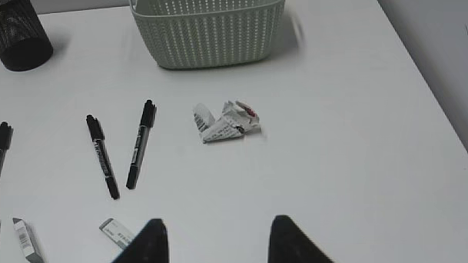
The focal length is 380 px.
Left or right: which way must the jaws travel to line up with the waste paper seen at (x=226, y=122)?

right

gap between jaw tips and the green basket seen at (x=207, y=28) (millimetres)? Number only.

404

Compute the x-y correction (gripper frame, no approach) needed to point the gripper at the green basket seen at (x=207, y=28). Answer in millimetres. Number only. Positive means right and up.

[-9, 37]

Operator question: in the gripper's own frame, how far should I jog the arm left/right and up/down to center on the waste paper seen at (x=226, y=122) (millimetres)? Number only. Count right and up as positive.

[13, -59]

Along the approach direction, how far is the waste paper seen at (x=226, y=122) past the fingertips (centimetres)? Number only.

32.1

